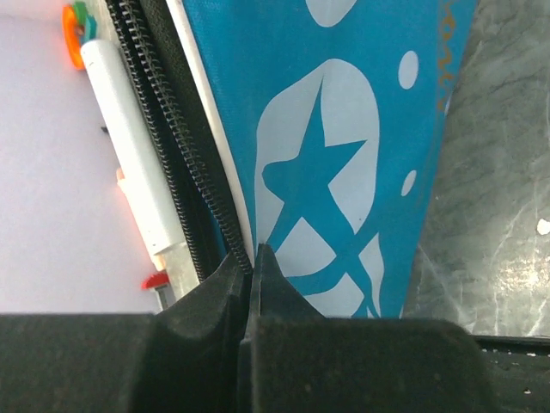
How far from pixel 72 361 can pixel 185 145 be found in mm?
74

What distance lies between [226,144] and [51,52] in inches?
35.05

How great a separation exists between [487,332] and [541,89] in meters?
0.171

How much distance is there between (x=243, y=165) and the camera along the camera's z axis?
0.113 meters

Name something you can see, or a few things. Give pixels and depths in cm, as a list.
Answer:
- tube (131,155): 63.0 cm
- bag (326,172): 16.9 cm

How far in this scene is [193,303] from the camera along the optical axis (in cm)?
8.5

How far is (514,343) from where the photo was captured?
0.859 feet

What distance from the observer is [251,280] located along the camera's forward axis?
0.348 ft

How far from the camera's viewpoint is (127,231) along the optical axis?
79.1 cm

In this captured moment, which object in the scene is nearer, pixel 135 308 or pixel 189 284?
pixel 189 284

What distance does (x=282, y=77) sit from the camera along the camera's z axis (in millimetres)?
127

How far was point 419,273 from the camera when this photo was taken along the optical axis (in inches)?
12.12

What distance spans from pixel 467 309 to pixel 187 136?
26.8 centimetres

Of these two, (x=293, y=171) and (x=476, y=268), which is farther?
(x=476, y=268)

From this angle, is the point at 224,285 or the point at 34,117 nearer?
the point at 224,285

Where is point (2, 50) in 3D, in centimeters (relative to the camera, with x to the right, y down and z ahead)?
(-55.3, -31.6, 73.5)

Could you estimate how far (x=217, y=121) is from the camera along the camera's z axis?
0.102m

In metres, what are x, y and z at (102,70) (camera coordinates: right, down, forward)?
(-0.300, -0.235, 0.637)
